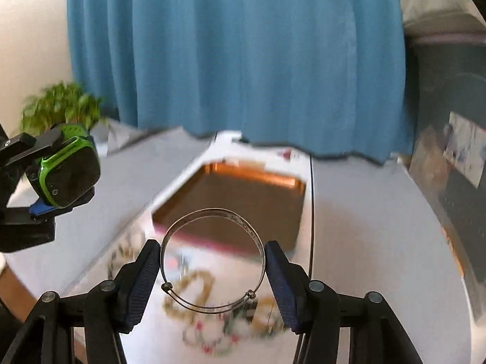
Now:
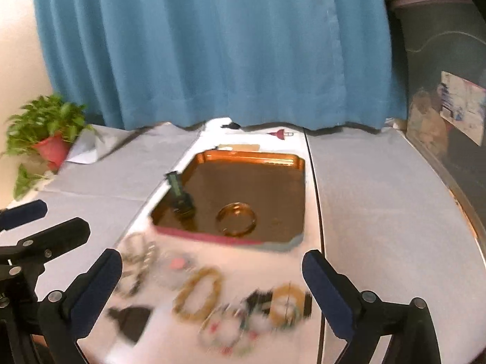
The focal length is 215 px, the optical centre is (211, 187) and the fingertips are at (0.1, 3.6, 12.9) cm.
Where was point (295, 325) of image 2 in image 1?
[274, 334]
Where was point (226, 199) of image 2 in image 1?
[226, 209]
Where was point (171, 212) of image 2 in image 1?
[173, 214]
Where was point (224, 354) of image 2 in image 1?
[205, 352]
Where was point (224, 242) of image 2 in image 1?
[218, 249]
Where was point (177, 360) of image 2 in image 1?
[160, 353]
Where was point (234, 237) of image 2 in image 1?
[229, 245]
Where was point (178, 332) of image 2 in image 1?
[165, 326]
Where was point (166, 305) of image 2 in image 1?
[158, 300]
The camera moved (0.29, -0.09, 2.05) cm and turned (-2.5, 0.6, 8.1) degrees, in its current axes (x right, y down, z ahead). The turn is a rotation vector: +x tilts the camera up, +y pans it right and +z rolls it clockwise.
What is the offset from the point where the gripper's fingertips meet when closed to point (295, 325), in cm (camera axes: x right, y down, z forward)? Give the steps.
Match in image 1: (274, 334)
Lens distortion: significant, but it mostly cancels in the depth
Corrected for the turn = (274, 334) rotated by (2.5, -0.6, -8.1) degrees = (289, 310)
Parallax in y = 310 - 325 = -15 px
Pixels from centre = 310 - 187 = 123 px
Depth = (focal length * move down - pixels from centre * move ahead) / parallax = (215 * (-0.09) - 123 * 2.05) / (-15) = (-19.35 - 252.15) / (-15) = -271.5 / (-15) = 18.1 cm
Right of the camera ~ 9.0 cm
Down from the camera ~ 14.8 cm
From the fingertips = (right, down, depth) - fingertips = (9.0, 14.8, 18.1) - (0.1, 3.6, 12.9) = (8.9, 11.2, 5.2) cm
Would closing now pinch that exact spot? no
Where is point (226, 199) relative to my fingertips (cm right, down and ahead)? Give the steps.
Match in image 1: (226, 209)
Lens distortion: small
Corrected for the turn = (226, 209) rotated by (2.5, -0.6, -8.1) degrees = (226, 197)
Parallax in y = 197 - 199 = -2 px, too small to triangulate
Depth by eye ~ 39.1 cm
Right of the camera = (x - centre x) * depth / focal length = (226 - 211) * 39.1 / 215 = 2.7 cm
Down from the camera = (y - centre y) * depth / focal length = (199 - 187) * 39.1 / 215 = 2.2 cm
From the fingertips = (right, down, depth) - fingertips = (2.7, 2.2, 39.1) - (0.1, 3.6, 12.9) = (2.6, -1.4, 26.2) cm
Would closing now pinch that exact spot? no
